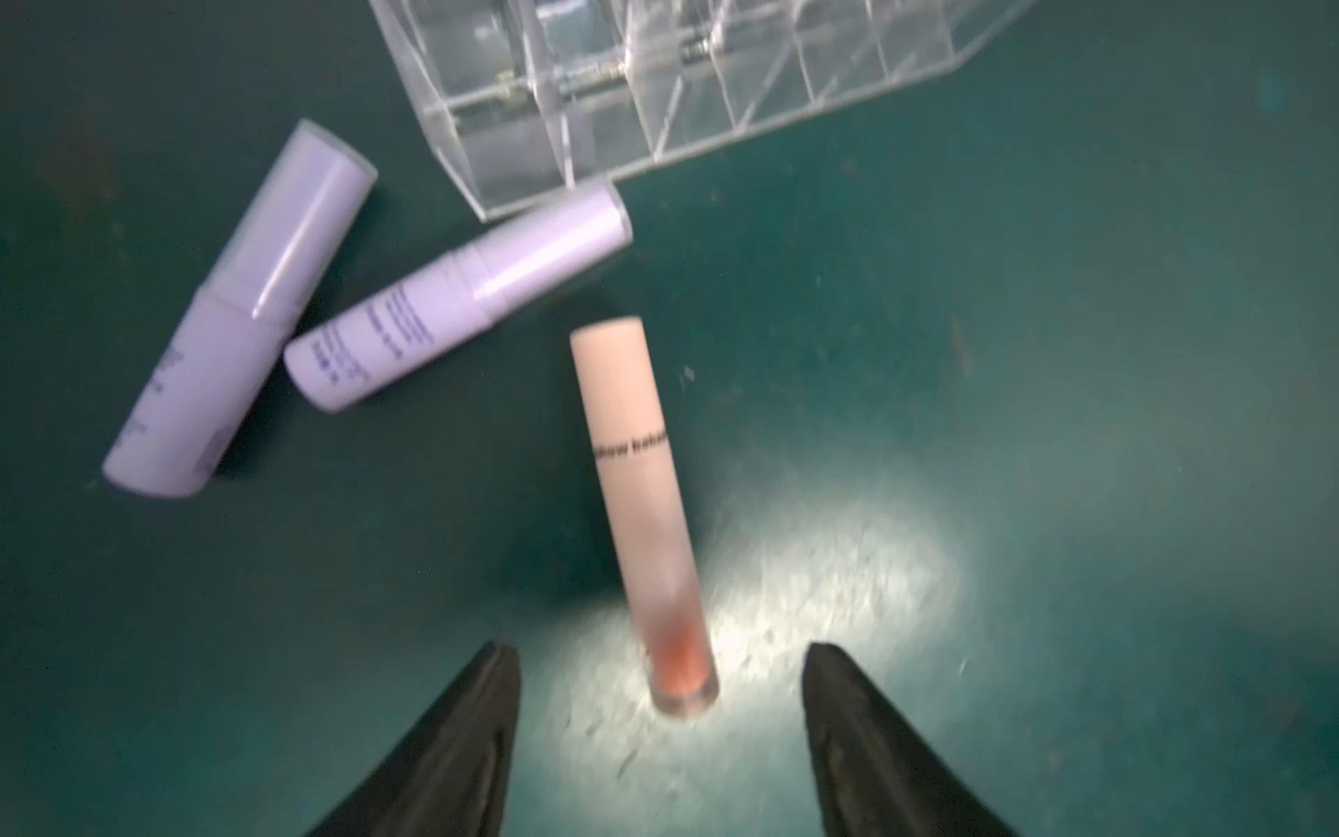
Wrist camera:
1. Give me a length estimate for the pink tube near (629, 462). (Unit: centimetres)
8.8 cm.
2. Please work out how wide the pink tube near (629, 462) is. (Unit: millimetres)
18 mm.
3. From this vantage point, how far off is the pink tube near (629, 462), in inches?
4.2 in.
